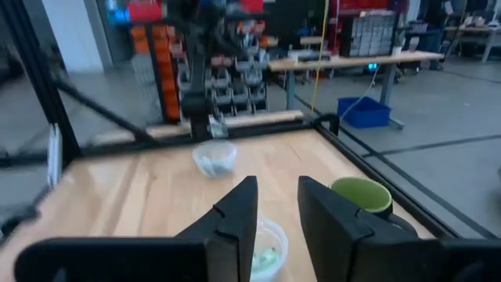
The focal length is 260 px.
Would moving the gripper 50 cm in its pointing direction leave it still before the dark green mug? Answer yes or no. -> No
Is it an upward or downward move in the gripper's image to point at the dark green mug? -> Down
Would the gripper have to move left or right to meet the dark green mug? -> Right
